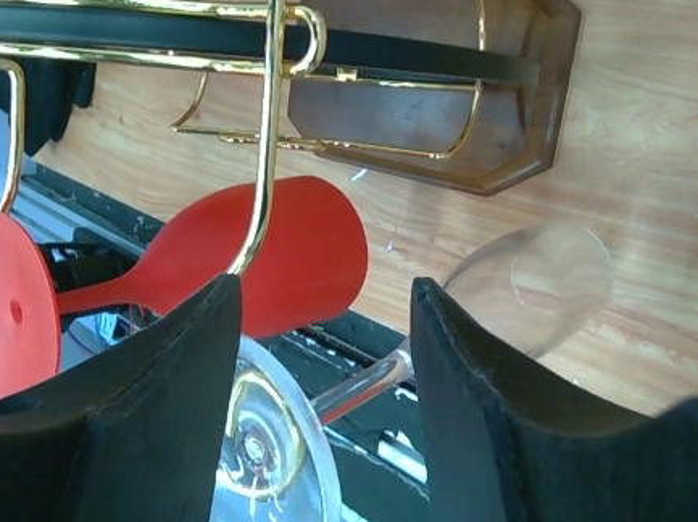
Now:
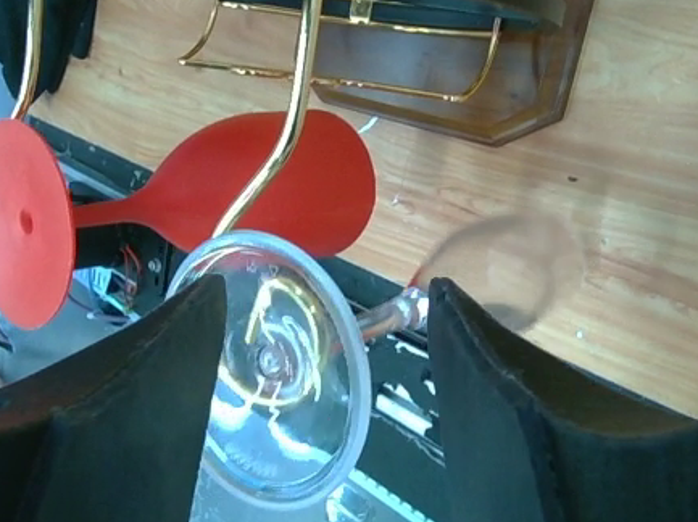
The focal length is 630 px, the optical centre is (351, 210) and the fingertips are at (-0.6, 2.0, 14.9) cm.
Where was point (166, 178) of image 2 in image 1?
[155, 256]
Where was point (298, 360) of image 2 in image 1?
[276, 448]
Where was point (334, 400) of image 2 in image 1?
[308, 492]
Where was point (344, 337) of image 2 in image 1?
[306, 433]
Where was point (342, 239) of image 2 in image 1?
[335, 305]
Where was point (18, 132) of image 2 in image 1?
[6, 226]
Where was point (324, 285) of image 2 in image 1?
[285, 386]
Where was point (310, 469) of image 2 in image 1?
out of view
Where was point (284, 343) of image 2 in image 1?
[263, 432]
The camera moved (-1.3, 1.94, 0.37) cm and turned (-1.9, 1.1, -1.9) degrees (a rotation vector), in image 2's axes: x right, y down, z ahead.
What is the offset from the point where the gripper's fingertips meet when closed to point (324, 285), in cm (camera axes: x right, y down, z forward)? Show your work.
Same point in image 1: (285, 386)
Lens distortion: small
Corrected for the turn = (285, 386) rotated by (1.9, -1.1, 1.9) degrees = (268, 362)
Disparity in y = 362 - 285 = 77 px
Pixels from centre = 362 - 210 = 152 px
Depth = (focal length * move down - pixels from centre * move ahead) / disparity = (630 * 1.94 - 152 * 0.37) / 77 = (1222.2 - 56.24) / 77 = 1165.96 / 77 = 15.1 cm
Right of the camera = (x - centre x) * depth / focal length = (324 - 351) * 15.1 / 630 = -0.6 cm
Down from the camera = (y - centre y) * depth / focal length = (285 - 210) * 15.1 / 630 = 1.8 cm
Offset = (right, down, depth) - fingertips = (-0.6, 1.8, 15.1) - (-0.6, 2.0, 14.9) = (0.0, -0.2, 0.2) cm
Between the fingers? yes
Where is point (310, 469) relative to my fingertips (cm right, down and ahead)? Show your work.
Same point in image 1: out of view, so can't triangulate
Estimated depth ~ 14.8 cm
Right of the camera = (x - centre x) * depth / focal length = (310 - 351) * 14.8 / 630 = -1.0 cm
Down from the camera = (y - centre y) * depth / focal length = (469 - 210) * 14.8 / 630 = 6.1 cm
Offset = (right, down, depth) - fingertips = (-1.0, 6.1, 14.8) - (-0.6, 2.0, 14.9) = (-0.4, 4.1, -0.1) cm
Between the fingers? no
